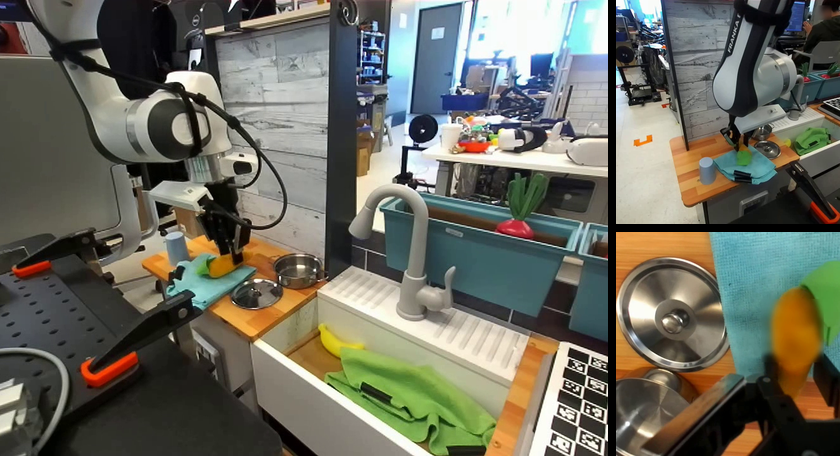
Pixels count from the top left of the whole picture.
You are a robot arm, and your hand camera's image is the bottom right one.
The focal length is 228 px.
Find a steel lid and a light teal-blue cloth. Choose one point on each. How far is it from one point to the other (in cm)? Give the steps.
Steel lid: pixel (653, 294), depth ≈ 18.6 cm
Light teal-blue cloth: pixel (759, 278), depth ≈ 17.1 cm
Difference in the image plane ≈ 8.6 cm
Depth difference = 18.6 - 17.1 = 1.5 cm
Total distance = sqrt(difference in the image plane^2 + depth difference^2) = sqrt(8.6^2 + 1.5^2) = 8.7 cm
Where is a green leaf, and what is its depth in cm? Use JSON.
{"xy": [836, 291], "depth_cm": 15.3}
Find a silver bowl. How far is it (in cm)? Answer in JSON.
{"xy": [640, 406], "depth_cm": 21.9}
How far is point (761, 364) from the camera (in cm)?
19.3
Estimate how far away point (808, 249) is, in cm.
16.2
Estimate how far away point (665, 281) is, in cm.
18.1
